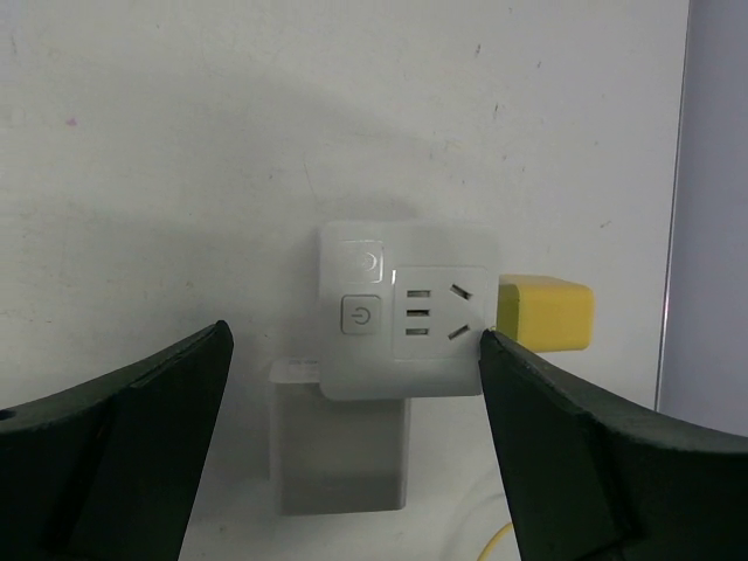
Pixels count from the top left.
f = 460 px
After img = np.flipud(img), which side of the yellow cube at column 546, row 312 is the white adapter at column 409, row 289 on, right or left? Answer: Left
If a robot sorting these two by position mixed up its rule and ordered them left-to-right instead of right-to-left, which comes first, the white adapter or the yellow cube at column 546, row 312? Answer: The white adapter
